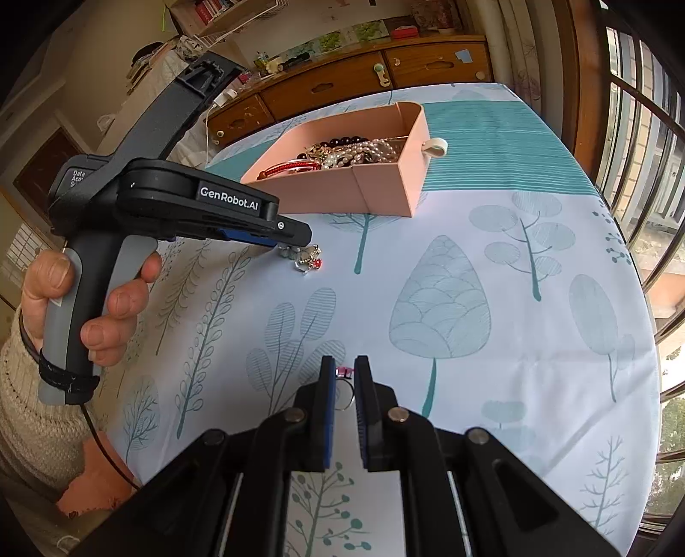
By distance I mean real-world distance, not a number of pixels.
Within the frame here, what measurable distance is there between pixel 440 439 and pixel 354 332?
0.097m

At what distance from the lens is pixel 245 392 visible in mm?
164

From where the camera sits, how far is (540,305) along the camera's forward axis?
0.121m

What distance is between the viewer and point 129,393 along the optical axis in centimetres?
21.8

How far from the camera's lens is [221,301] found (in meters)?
0.222

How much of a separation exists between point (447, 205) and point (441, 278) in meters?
0.069

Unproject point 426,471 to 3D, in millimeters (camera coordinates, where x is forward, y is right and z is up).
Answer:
(53, 21, -44)

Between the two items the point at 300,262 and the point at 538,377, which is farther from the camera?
the point at 300,262

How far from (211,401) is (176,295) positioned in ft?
0.513

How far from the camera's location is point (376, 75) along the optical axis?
63.3cm

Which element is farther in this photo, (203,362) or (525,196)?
(203,362)

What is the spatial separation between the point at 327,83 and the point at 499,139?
78.8 centimetres

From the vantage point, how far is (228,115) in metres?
0.847

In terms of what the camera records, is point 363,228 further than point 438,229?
Yes

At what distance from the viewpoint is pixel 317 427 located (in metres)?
0.075

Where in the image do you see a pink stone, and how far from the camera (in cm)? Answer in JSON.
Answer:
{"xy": [345, 371], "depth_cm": 14.7}

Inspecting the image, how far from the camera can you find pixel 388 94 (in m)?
0.369

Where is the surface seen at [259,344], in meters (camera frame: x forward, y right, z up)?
(0.181, -0.061, -0.035)
